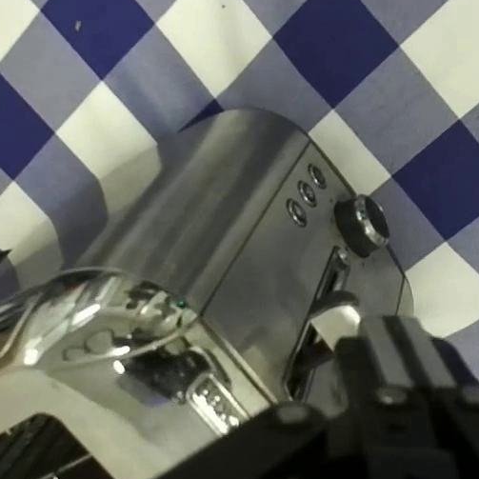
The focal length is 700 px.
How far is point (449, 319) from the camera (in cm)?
37.5
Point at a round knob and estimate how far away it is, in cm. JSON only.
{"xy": [363, 224], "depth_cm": 30.6}
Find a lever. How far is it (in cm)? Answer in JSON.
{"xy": [338, 314], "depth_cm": 22.8}
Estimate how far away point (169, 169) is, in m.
0.29
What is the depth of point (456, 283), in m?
0.36
